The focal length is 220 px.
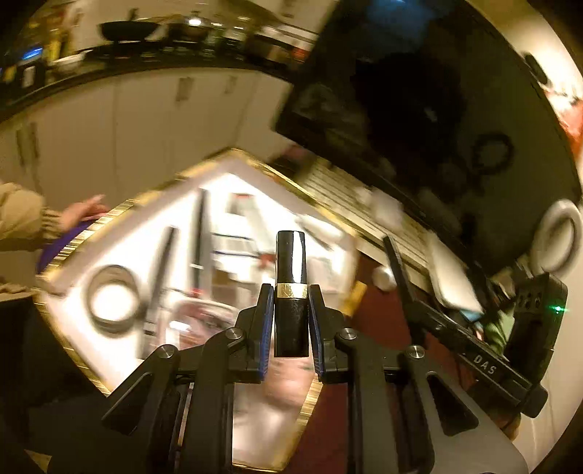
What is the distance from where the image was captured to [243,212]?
0.25 m

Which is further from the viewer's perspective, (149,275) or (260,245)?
(260,245)

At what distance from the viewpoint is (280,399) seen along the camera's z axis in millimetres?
140

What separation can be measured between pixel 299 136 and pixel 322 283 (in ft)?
0.96

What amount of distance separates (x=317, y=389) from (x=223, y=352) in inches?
4.61

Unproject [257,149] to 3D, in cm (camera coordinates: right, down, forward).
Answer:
(-25.4, -71.0, 168.4)

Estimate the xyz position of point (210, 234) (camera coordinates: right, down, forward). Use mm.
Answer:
(-71, -3, 196)

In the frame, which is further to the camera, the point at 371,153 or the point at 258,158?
the point at 258,158

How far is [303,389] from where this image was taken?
0.474ft

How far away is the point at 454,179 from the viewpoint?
1.112 feet

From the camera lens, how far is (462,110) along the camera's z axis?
0.832 ft

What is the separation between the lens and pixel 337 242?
1.095ft

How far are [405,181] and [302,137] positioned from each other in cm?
21.6

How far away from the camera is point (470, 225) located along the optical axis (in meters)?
0.38

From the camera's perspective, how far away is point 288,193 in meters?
0.33

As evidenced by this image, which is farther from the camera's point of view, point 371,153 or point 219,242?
point 371,153

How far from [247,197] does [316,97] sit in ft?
0.74

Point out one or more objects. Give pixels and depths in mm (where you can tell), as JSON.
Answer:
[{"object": "dark red tablecloth", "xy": [379, 310], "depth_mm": 286}, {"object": "yellow pen", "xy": [355, 295], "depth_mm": 281}, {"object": "white cylindrical bottle", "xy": [383, 277], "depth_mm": 304}, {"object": "beige sleeve", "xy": [22, 214]}, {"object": "gold-rimmed white tray", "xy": [321, 215], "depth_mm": 324}, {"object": "gold band", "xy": [292, 291]}]
